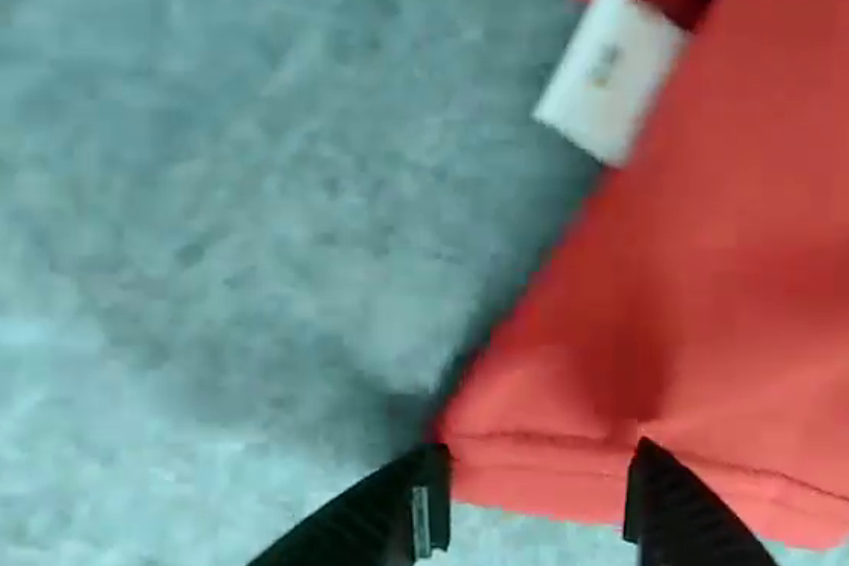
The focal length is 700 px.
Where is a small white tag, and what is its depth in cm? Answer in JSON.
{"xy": [607, 71], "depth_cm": 9.1}
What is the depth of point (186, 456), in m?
0.108
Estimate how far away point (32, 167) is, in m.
0.081
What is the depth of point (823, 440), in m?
0.137
